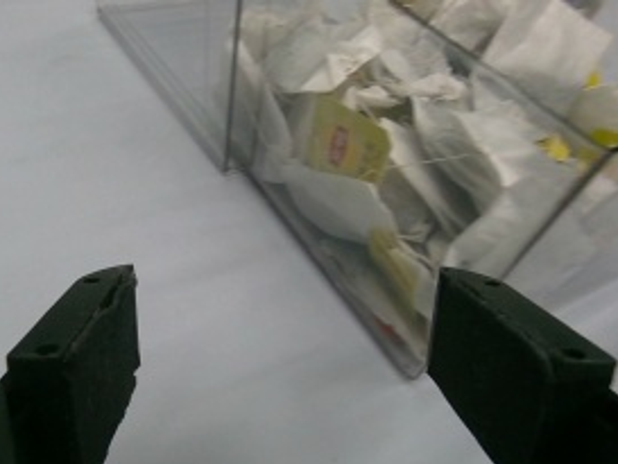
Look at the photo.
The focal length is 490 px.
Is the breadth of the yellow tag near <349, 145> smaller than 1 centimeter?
no

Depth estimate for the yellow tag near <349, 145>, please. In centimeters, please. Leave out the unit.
16.4

